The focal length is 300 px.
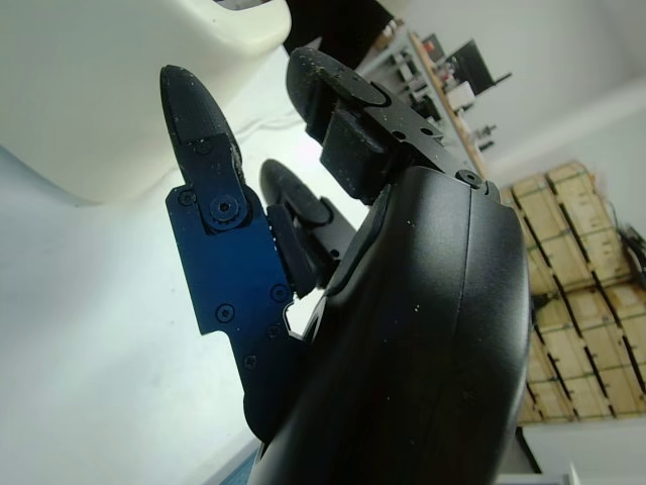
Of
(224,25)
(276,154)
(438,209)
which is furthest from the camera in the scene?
(276,154)

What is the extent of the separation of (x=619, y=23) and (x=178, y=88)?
12.976 feet

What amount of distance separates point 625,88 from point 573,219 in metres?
1.23

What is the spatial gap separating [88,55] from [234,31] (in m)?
0.06

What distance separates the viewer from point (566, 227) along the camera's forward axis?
8.414 ft

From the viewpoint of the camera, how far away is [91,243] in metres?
0.20

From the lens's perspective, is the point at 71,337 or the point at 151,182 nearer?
the point at 71,337

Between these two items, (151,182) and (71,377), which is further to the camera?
(151,182)

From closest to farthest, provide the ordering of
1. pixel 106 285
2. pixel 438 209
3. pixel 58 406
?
pixel 438 209, pixel 58 406, pixel 106 285

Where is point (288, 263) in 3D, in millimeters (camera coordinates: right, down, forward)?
(-7, 6, 77)

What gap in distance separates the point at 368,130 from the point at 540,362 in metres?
3.52

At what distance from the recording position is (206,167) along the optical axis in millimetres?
77

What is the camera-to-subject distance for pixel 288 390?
0.220 ft

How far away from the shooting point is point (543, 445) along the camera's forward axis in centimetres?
287.1

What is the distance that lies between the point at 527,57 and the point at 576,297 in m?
2.21

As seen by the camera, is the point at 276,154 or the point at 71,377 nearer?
the point at 71,377

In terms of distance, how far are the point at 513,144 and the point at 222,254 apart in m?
3.63

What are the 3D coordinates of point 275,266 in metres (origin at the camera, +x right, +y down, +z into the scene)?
(-0.010, 0.007, 0.074)

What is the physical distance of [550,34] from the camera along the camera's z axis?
8.772 feet

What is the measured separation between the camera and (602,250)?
2443 mm

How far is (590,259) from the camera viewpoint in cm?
248.8

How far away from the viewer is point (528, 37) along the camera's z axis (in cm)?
274.8

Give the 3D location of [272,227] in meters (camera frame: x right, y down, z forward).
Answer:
(-0.011, -0.003, 0.079)
